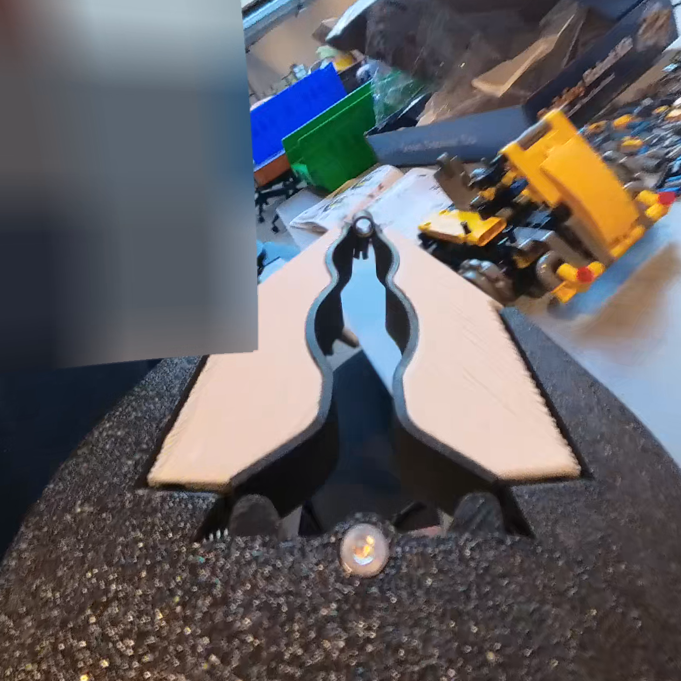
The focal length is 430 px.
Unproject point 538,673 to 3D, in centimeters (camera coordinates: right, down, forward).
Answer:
(2.0, 3.2, 4.7)

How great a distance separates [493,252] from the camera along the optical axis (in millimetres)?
258

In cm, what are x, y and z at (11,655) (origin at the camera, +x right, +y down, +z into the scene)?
(-3.4, 3.2, 5.5)

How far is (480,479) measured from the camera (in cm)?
6.7

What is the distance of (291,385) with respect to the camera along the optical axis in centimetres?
8.1

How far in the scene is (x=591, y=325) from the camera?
21.0 centimetres

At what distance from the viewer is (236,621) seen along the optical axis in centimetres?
5.2

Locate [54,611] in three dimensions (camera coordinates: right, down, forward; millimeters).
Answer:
(-32, 29, 58)

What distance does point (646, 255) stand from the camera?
8.64 inches

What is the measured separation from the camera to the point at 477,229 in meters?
0.259

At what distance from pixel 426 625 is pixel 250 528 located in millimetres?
24

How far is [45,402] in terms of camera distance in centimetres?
24.1

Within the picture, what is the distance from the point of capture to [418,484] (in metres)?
0.079
